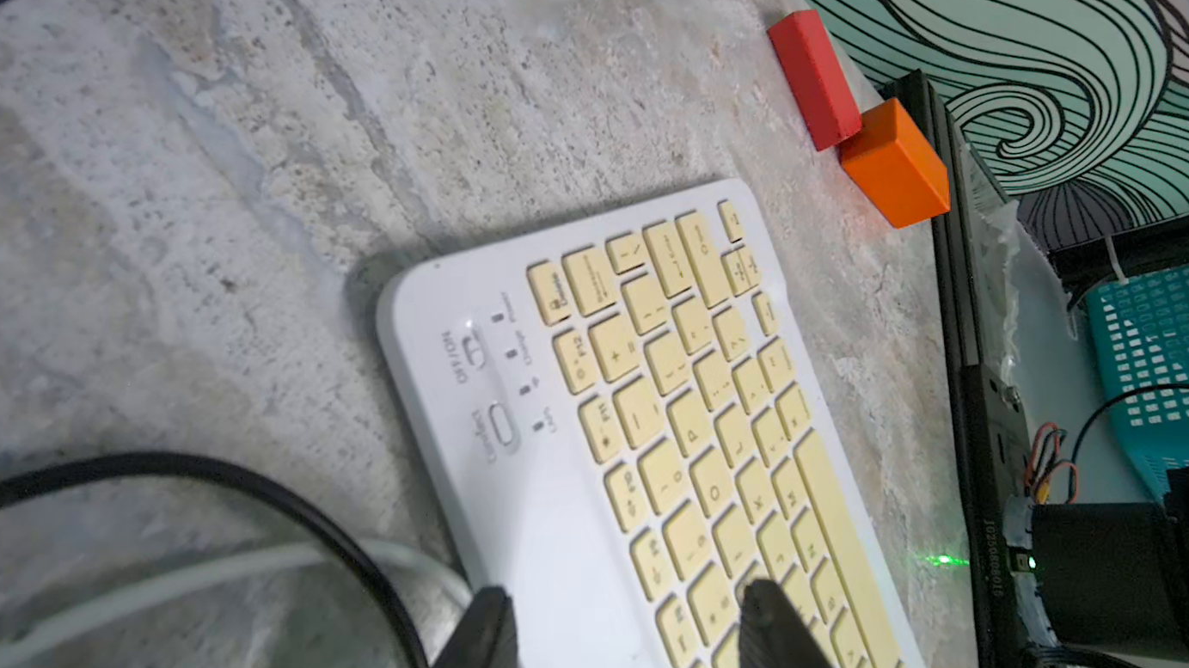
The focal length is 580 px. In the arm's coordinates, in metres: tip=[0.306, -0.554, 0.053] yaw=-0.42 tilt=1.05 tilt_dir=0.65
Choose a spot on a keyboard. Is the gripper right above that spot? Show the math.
Keyboard: pixel (533, 522)
Where the gripper would land: (525, 595)
Error right in the image ≈ 0.001 m
Error up in the image ≈ 0.013 m
Image right, in the arm's axes = (cos(yaw), sin(yaw)) = (cos(-0.42), sin(-0.42)) = (0.913, -0.408)
Image up, in the arm's axes = (-sin(yaw), cos(yaw)) = (0.408, 0.913)
Move = error right × image right + error up × image up = 0.001 × (0.913, -0.408) + 0.013 × (0.408, 0.913) = (0.006, 0.011) m
Target = tip + move = (0.306, -0.554) + (0.006, 0.011) = (0.312, -0.543) m
Distance to move = √(0.006² + 0.011²) = 0.013 m
Lined up (within 0.02 m)? 0.013 < 0.02, so yes
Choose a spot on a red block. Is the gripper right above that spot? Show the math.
Red block: pixel (812, 76)
Where the gripper would land: (525, 595)
Error right in the image ≈ 0.135 m
Error up in the image ≈ 0.195 m
Image right, in the arm's axes = (cos(yaw), sin(yaw)) = (cos(-0.42), sin(-0.42)) = (0.913, -0.408)
Image up, in the arm's axes = (-sin(yaw), cos(yaw)) = (0.408, 0.913)
Move = error right × image right + error up × image up = 0.135 × (0.913, -0.408) + 0.195 × (0.408, 0.913) = (0.203, 0.123) m
Target = tip + move = (0.306, -0.554) + (0.203, 0.123) = (0.509, -0.431) m
Distance to move = √(0.203² + 0.123²) = 0.237 m
Lined up (within 0.02 m)? 0.237 ≥ 0.02, so no
